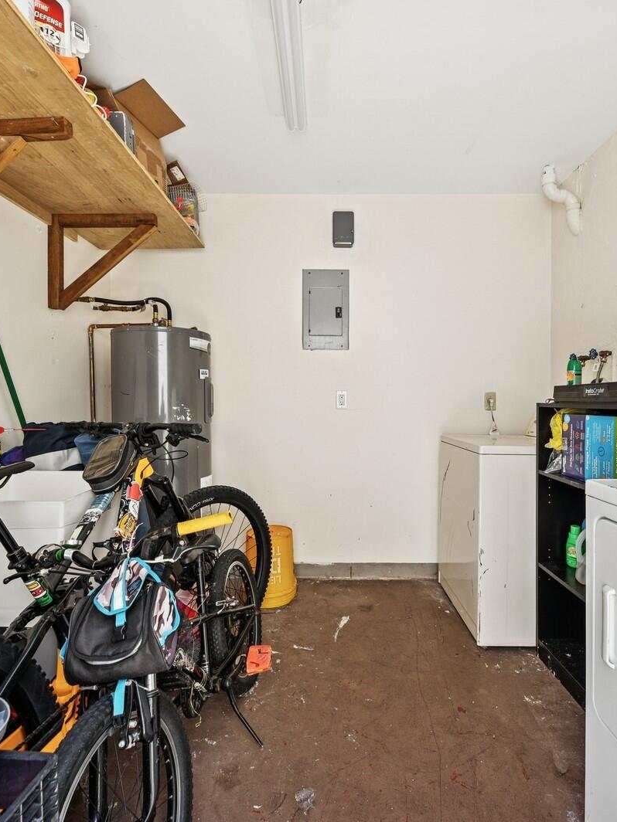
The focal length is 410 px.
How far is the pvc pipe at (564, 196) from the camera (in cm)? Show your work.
Edges: (542, 171), (582, 228)
True size ≈ 39.2 cm
Apparent size = sqrt((582 - 542)^2 + (228 - 171)^2) = 70 px
Distance = focal length * true size / apparent size = 410 * 39.2 / 70 = 229.6 cm
